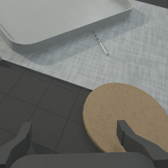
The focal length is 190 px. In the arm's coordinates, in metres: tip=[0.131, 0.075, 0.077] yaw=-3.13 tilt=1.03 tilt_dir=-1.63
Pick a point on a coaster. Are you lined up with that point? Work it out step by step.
Coaster: pixel (129, 109)
Spot straight below the gripper: (72, 135)
Error right in the image: about 0.061 m
Error up in the image: about 0.027 m
Image right, in the arm's axes = (cos(yaw), sin(yaw)) = (cos(-3.13), sin(-3.13)) = (-1.000, -0.012)
Image up, in the arm's axes = (-sin(yaw), cos(yaw)) = (0.012, -1.000)
Move = error right * image right + error up * image up = 0.061 * (-1.000, -0.012) + 0.027 * (0.012, -1.000) = (-0.061, -0.028) m
New position = tip + move = (0.131, 0.075) + (-0.061, -0.028) = (0.070, 0.047) m
Distance to move = sqrt((-0.061)^2 + (-0.028)^2) = 0.067 m
Lined up (within 0.02 m)? 0.067 >= 0.02, so no
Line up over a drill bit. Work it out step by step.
Drill bit: pixel (100, 44)
Spot straight below the gripper: (72, 135)
Error right in the image: about 0.048 m
Error up in the image: about 0.135 m
Image right, in the arm's axes = (cos(yaw), sin(yaw)) = (cos(-3.13), sin(-3.13)) = (-1.000, -0.012)
Image up, in the arm's axes = (-sin(yaw), cos(yaw)) = (0.012, -1.000)
Move = error right * image right + error up * image up = 0.048 * (-1.000, -0.012) + 0.135 * (0.012, -1.000) = (-0.046, -0.136) m
New position = tip + move = (0.131, 0.075) + (-0.046, -0.136) = (0.085, -0.061) m
Distance to move = sqrt((-0.046)^2 + (-0.136)^2) = 0.144 m
Lined up before moving (within 0.02 m)? 0.144 >= 0.02, so no
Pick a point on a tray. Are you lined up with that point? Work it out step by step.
Tray: pixel (48, 9)
Spot straight below the gripper: (72, 135)
Error right in the image: about -0.030 m
Error up in the image: about 0.219 m
Image right, in the arm's axes = (cos(yaw), sin(yaw)) = (cos(-3.13), sin(-3.13)) = (-1.000, -0.012)
Image up, in the arm's axes = (-sin(yaw), cos(yaw)) = (0.012, -1.000)
Move = error right * image right + error up * image up = -0.030 * (-1.000, -0.012) + 0.219 * (0.012, -1.000) = (0.033, -0.219) m
New position = tip + move = (0.131, 0.075) + (0.033, -0.219) = (0.164, -0.144) m
Distance to move = sqrt(0.033^2 + (-0.219)^2) = 0.221 m
Lined up (within 0.02 m)? 0.221 >= 0.02, so no
